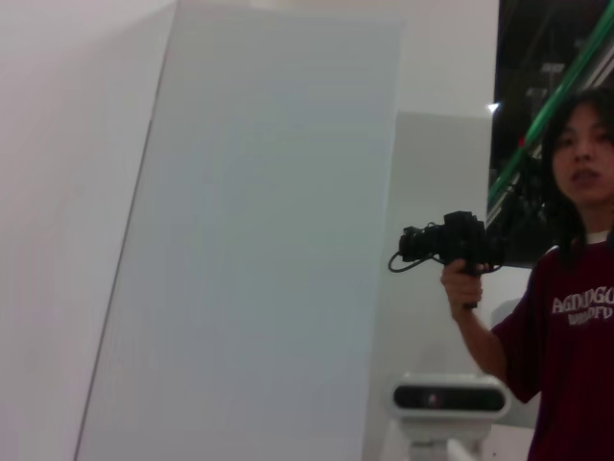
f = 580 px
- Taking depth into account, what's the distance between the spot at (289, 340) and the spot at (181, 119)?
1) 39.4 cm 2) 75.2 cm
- 1)
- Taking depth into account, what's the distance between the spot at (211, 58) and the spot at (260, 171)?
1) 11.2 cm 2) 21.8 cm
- 2)
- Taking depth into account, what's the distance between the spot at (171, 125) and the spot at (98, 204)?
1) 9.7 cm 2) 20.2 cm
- 2)
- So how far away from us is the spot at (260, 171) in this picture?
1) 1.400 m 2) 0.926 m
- 2)
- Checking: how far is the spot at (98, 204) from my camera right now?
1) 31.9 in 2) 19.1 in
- 1)
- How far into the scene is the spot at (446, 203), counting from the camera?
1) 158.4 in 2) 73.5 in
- 2)
